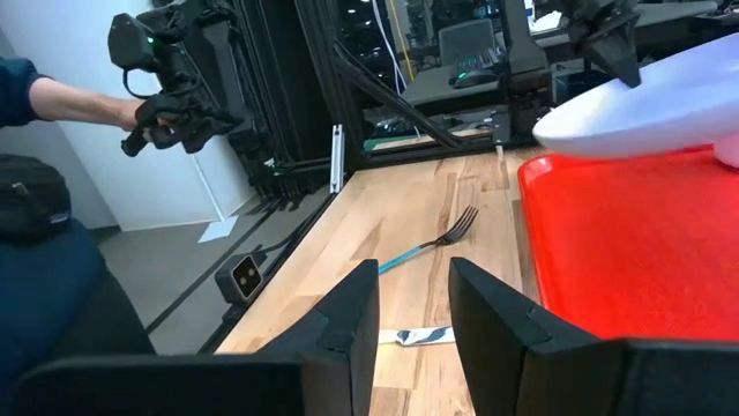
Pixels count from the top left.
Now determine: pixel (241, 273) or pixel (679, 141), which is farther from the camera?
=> pixel (241, 273)
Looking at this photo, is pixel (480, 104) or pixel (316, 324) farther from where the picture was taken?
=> pixel (480, 104)
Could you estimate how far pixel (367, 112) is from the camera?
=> 86.9 cm
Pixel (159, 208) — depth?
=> 329.6 cm
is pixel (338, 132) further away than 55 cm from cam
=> yes
